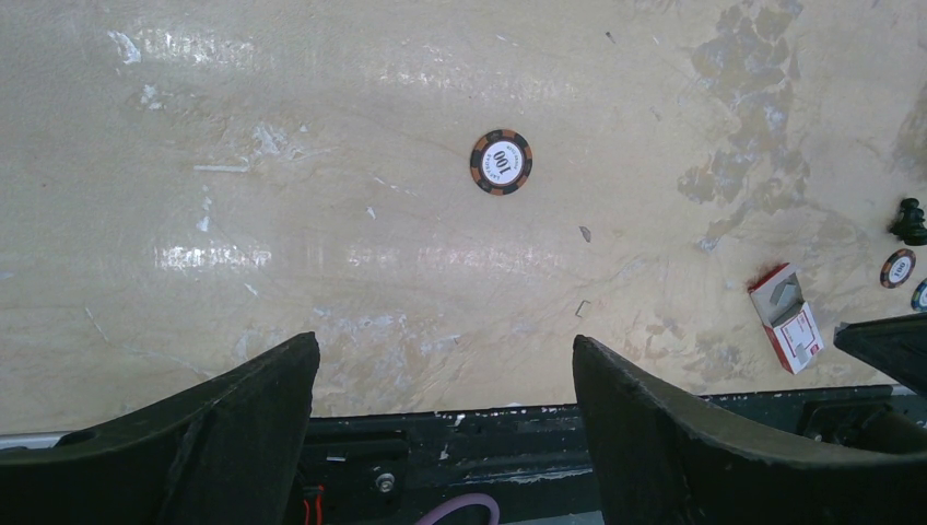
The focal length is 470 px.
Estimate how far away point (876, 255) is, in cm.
43.1
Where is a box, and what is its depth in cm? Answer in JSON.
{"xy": [783, 311], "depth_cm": 40.9}
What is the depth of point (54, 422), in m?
0.264
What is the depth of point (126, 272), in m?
0.249
